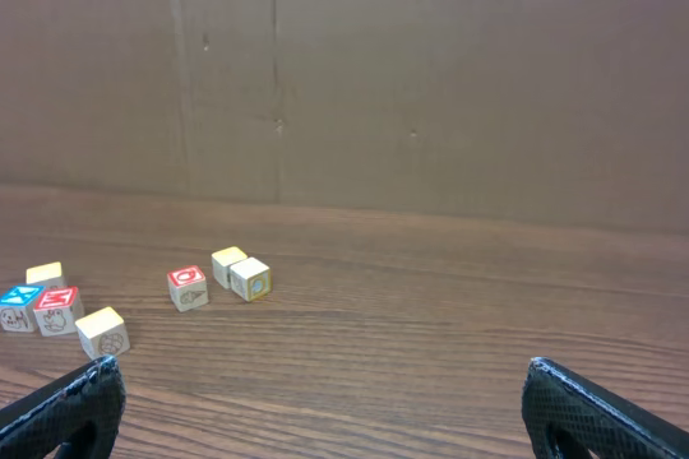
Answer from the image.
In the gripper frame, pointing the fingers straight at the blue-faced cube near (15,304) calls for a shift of 0.273 metres to the left and 0.142 metres down.
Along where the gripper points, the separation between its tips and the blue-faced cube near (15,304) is 0.230 metres.
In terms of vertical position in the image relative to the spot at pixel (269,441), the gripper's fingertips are further up.
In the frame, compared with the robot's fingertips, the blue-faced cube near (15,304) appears higher.
